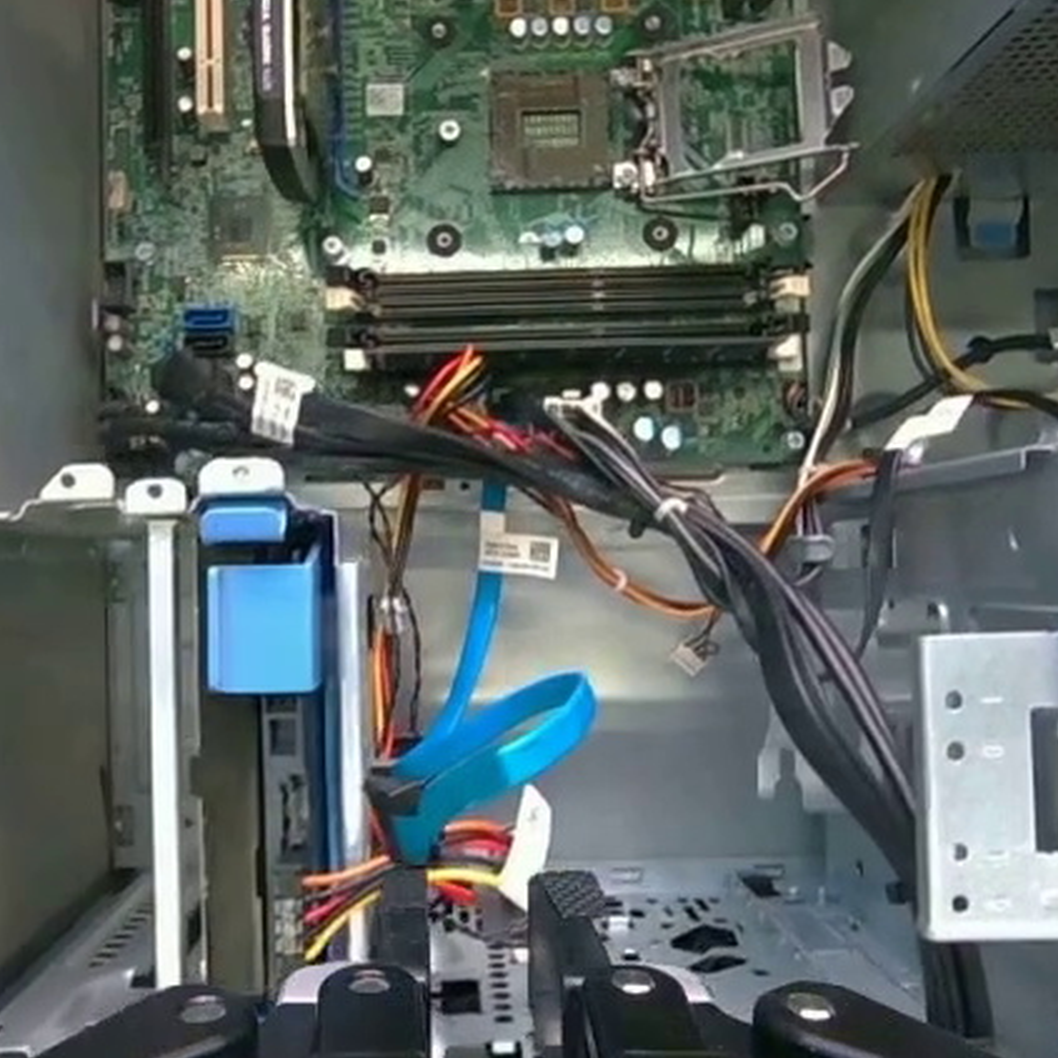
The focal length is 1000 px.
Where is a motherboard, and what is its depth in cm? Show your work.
Position in the image: (401, 148)
Edges: (107, 194), (812, 199)
Apparent span = √((812 − 107)² + (199 − 194)²) = 705 px
Real span ≈ 23.8 cm
Distance = focal length × real span ÷ apparent span = 1000 × 23.8 ÷ 705 = 33.8 cm
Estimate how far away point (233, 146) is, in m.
0.348
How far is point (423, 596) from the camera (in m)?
0.354
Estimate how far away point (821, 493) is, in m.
0.317
